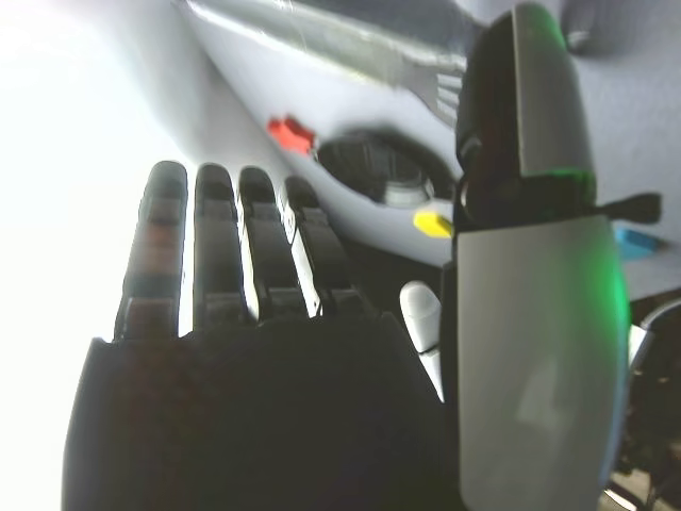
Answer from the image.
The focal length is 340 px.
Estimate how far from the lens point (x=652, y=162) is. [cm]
26.1 cm
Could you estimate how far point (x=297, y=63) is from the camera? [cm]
32.7 cm
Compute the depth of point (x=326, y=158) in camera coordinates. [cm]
45.0 cm
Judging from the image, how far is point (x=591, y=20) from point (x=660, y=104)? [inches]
3.3 in
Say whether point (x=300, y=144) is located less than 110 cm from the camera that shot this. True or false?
true
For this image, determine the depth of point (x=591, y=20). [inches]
7.2 in
